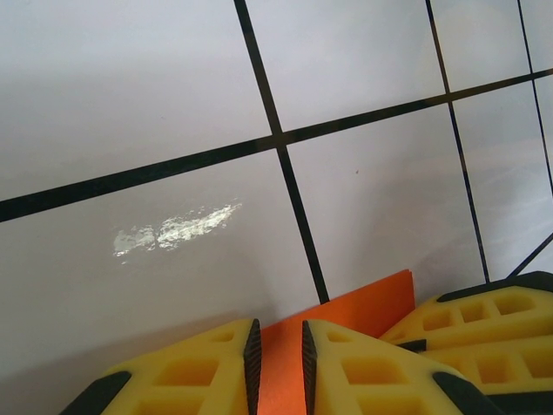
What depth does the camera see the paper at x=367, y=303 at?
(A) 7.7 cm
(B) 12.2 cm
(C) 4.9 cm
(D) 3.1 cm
B
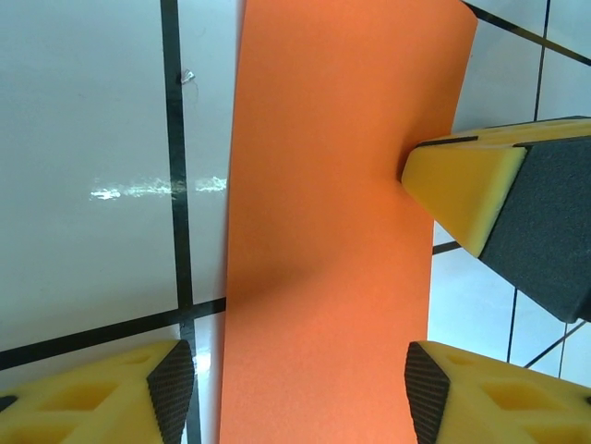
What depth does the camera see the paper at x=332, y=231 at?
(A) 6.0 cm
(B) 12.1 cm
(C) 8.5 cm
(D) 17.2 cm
B
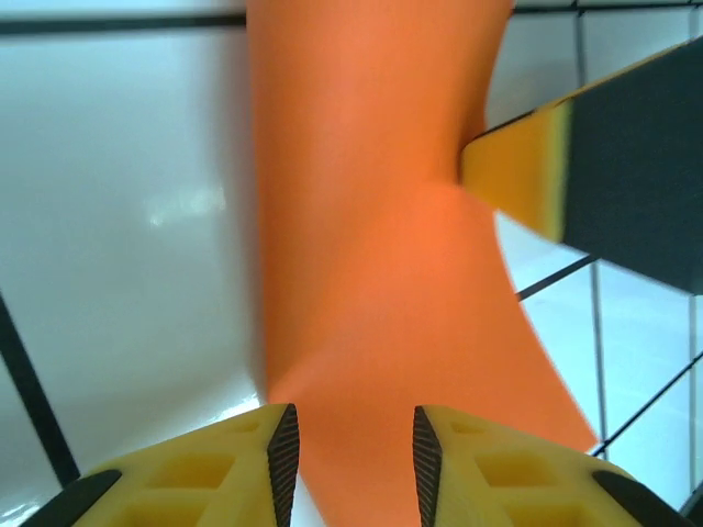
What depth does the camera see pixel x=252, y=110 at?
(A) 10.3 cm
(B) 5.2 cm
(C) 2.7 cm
A
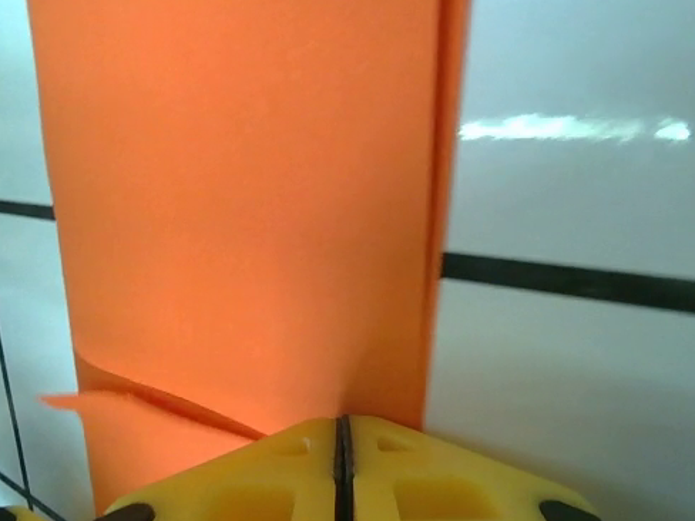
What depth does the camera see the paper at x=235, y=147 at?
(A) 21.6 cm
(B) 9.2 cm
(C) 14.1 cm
B
